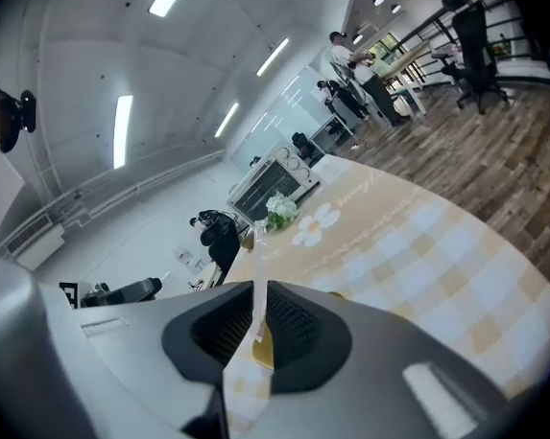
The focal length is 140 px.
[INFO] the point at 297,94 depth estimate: 3.4 m
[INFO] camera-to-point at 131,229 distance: 2.1 m
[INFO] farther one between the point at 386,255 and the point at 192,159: The point at 192,159
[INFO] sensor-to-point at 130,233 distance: 2.1 m
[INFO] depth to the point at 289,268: 0.4 m
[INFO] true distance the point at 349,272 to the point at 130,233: 3.5 m
